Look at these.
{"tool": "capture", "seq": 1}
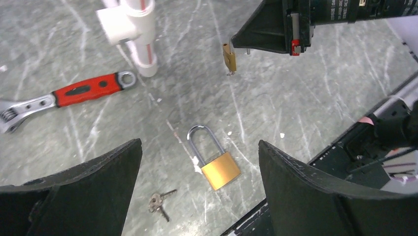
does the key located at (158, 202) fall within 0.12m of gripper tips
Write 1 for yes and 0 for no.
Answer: 0
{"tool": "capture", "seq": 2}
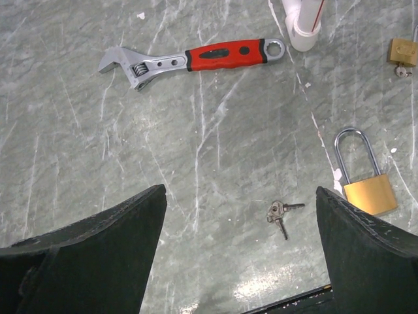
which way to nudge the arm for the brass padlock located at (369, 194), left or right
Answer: Should be right.
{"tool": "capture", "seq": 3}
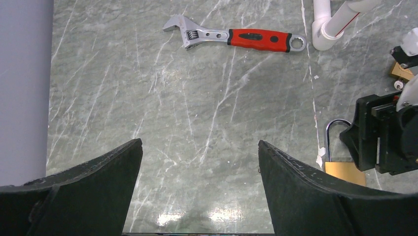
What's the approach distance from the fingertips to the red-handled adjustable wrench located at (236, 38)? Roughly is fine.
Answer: About 0.27m, forward only.
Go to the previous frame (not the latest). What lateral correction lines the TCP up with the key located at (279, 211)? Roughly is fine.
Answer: 0.04m to the right to line up with the key located at (279, 211).
